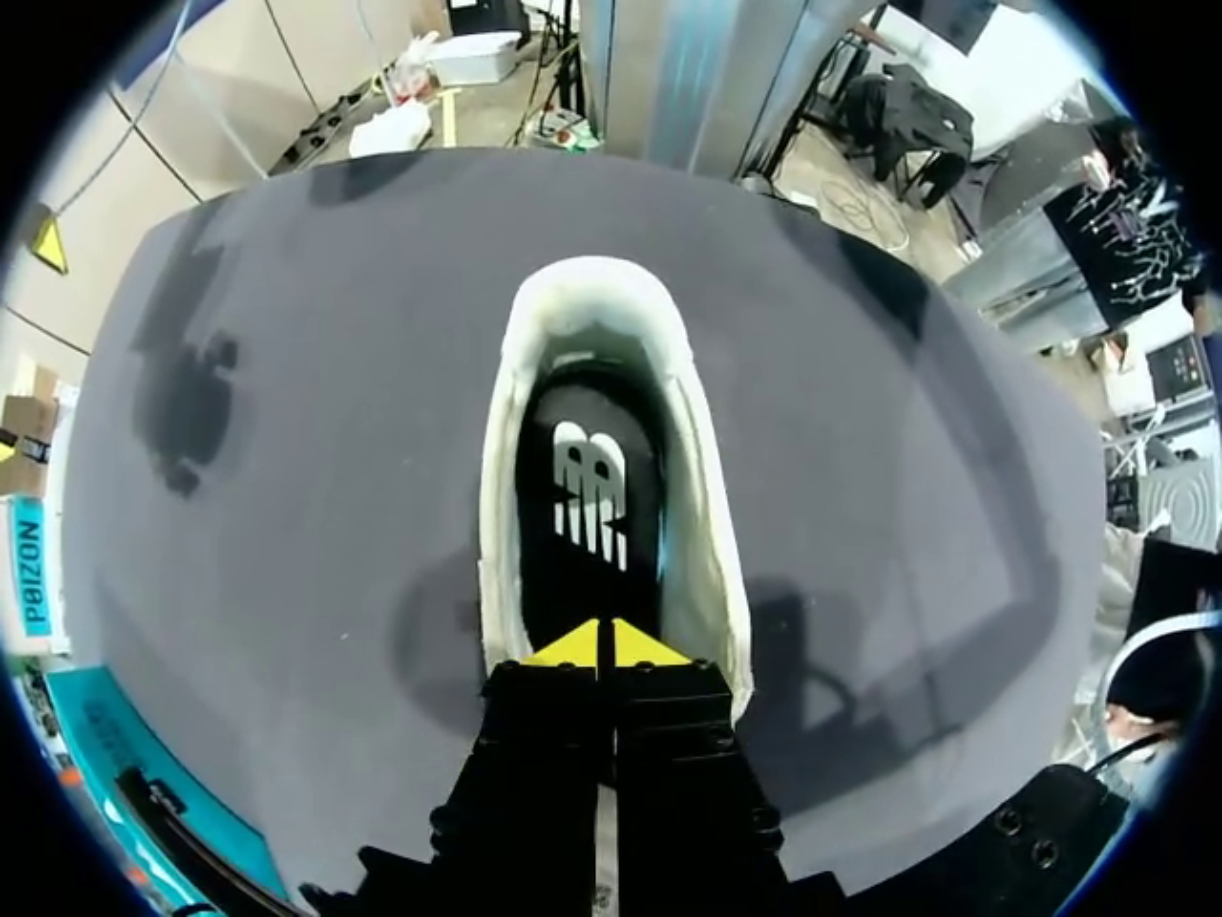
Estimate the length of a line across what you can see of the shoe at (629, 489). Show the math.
True size ~ 7.3 cm
Endpoints: (479, 494), (723, 486)
Size in the image = sqrt((723 - 479)**2 + (494 - 486)**2) = 244 px
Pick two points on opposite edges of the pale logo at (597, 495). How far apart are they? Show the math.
True size ~ 2.3 cm
Endpoints: (568, 495), (625, 495)
Size in the image = 625 - 568 = 57 px
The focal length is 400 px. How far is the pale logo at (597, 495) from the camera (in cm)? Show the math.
Depth = focal length * true size / size in the image = 400 * 2.3 / 57 = 16.1 cm
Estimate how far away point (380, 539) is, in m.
0.19
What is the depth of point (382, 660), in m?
0.18
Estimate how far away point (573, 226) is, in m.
0.23
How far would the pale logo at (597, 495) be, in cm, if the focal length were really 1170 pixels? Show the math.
Depth = focal length * true size / size in the image = 1170 * 2.3 / 57 = 47.2 cm
